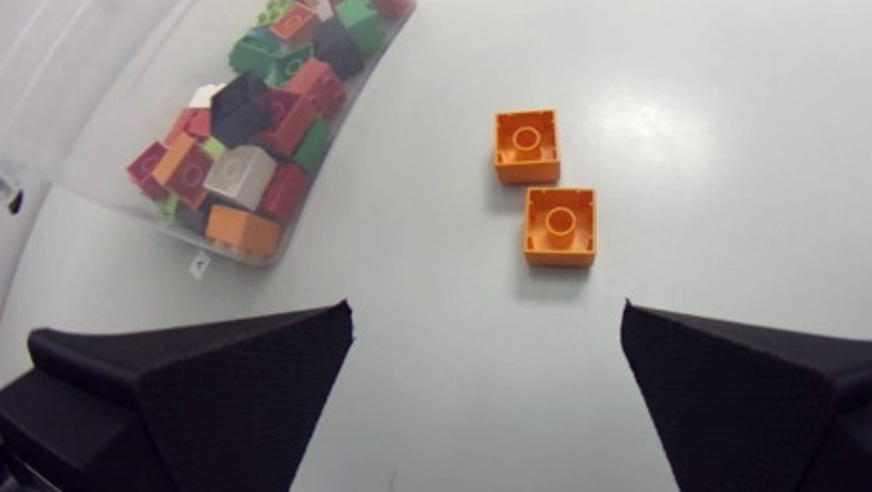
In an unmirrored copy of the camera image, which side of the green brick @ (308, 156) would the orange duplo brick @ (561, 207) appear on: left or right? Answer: right
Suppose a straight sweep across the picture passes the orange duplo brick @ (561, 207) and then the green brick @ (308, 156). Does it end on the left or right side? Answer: left
